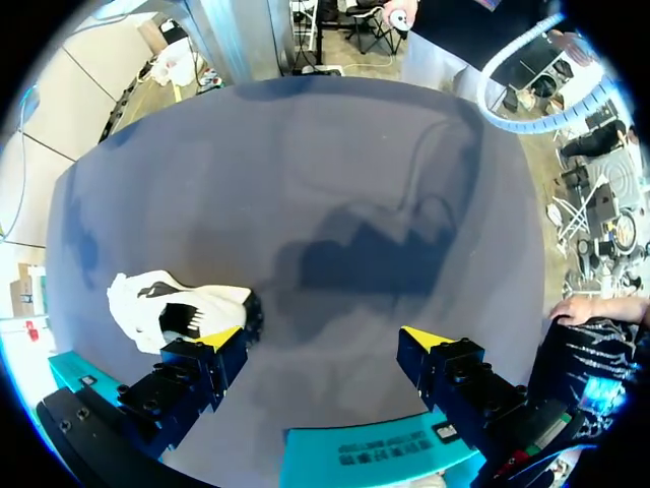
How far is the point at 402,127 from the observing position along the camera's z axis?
0.316 metres

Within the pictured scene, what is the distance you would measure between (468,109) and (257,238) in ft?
1.733

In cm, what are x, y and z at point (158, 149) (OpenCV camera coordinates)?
(-33.0, -19.8, 30.2)

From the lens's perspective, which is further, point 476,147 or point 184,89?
point 184,89

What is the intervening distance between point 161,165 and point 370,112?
39.7 cm

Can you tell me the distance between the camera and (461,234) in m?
0.301

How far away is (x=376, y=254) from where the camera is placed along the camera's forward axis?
0.294m

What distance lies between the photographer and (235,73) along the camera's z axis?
1.636ft

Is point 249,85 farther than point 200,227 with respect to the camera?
Yes

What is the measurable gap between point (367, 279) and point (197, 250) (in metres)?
0.255

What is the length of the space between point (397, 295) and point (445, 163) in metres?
0.243

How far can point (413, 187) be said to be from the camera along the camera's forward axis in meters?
0.305

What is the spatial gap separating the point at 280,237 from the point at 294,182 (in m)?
0.083

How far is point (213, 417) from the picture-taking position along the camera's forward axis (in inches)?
10.29

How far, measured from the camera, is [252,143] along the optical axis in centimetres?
30.5

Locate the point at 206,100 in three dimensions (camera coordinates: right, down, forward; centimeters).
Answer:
(-24.0, -30.5, 31.4)

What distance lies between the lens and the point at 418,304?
28.9 cm

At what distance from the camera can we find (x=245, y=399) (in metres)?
0.269

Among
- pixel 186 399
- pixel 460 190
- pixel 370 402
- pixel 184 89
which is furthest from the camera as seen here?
pixel 184 89

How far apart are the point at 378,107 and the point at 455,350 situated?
0.391 m

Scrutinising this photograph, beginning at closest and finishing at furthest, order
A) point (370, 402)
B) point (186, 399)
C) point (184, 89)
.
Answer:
point (186, 399) → point (370, 402) → point (184, 89)

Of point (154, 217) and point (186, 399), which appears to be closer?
point (186, 399)

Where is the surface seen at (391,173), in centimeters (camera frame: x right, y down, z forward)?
(10.5, -11.7, 30.6)
